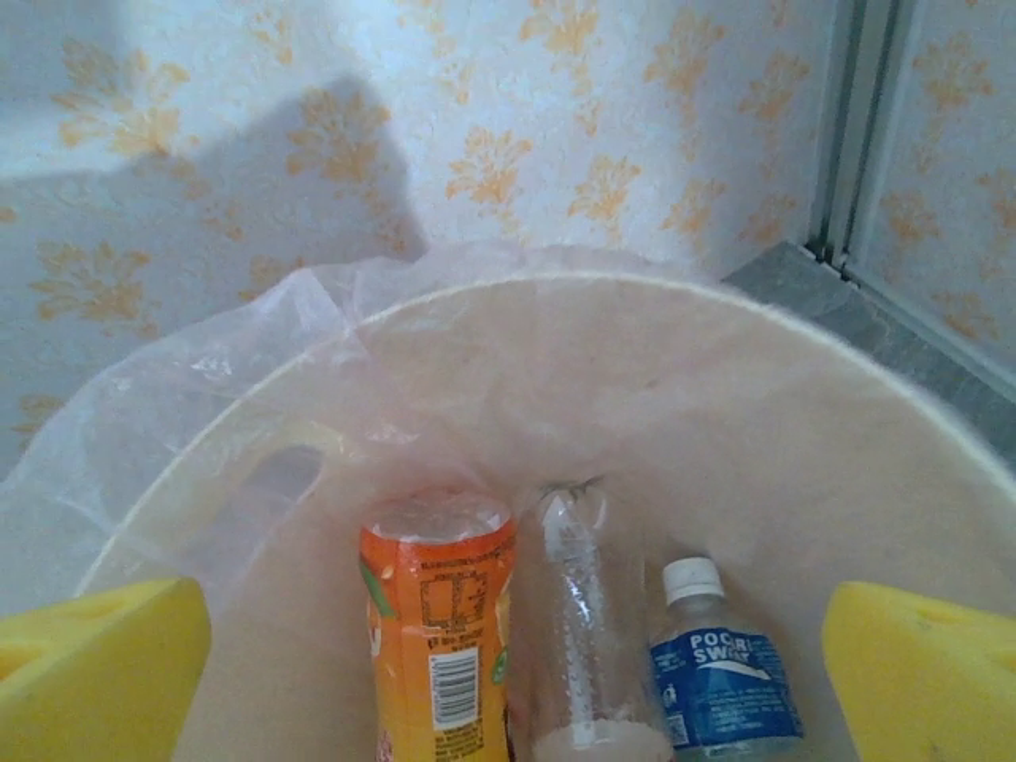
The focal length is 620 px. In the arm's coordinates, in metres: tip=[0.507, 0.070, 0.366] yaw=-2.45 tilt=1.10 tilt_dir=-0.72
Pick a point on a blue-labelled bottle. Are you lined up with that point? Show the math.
Blue-labelled bottle: pixel (721, 678)
Where the gripper would land if it went straight down: (673, 742)
Gap right in the image ≈ 0.023 m
Gap up in the image ≈ 0.026 m
Image right, in the arm's axes = (cos(yaw), sin(yaw)) = (cos(-2.45), sin(-2.45)) = (-0.770, -0.638)
Image up, in the arm's axes = (-sin(yaw), cos(yaw)) = (0.638, -0.770)
Move = gap right · image right + gap up · image up = 0.023 · (-0.770, -0.638) + 0.026 · (0.638, -0.770) = (-0.001, -0.035) m
New position = tip + move = (0.507, 0.070) + (-0.001, -0.035) = (0.506, 0.035) m
Distance to move = √((-0.001)² + (-0.035)²) = 0.035 m
Lined up (within 0.02 m)? 0.035 ≥ 0.02, so no
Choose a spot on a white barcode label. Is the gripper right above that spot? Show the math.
White barcode label: pixel (453, 670)
Where the gripper would land if it went straight down: (673, 742)
Gap right in the image ≈ -0.074 m
Gap up in the image ≈ 0.022 m
Image right, in the arm's axes = (cos(yaw), sin(yaw)) = (cos(-2.45), sin(-2.45)) = (-0.770, -0.638)
Image up, in the arm's axes = (-sin(yaw), cos(yaw)) = (0.638, -0.770)
Move = gap right · image right + gap up · image up = -0.074 · (-0.770, -0.638) + 0.022 · (0.638, -0.770) = (0.071, 0.030) m
New position = tip + move = (0.507, 0.070) + (0.071, 0.030) = (0.578, 0.100) m
Distance to move = √(0.071² + 0.030²) = 0.077 m
Lined up (within 0.02 m)? 0.077 ≥ 0.02, so no
